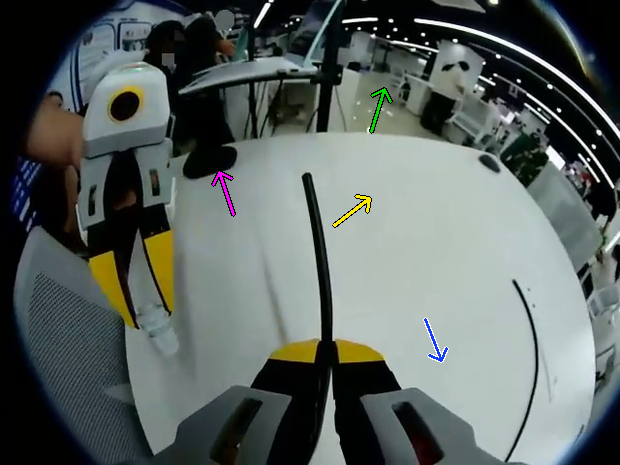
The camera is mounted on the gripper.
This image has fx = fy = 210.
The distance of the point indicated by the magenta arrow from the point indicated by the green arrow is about 502 cm.
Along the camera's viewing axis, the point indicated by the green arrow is 361 cm out.
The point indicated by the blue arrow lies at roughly 16 cm from the camera.
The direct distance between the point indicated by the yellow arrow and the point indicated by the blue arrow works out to 24 cm.
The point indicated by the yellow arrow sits 29 cm from the camera.
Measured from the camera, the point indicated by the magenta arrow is 30 cm away.
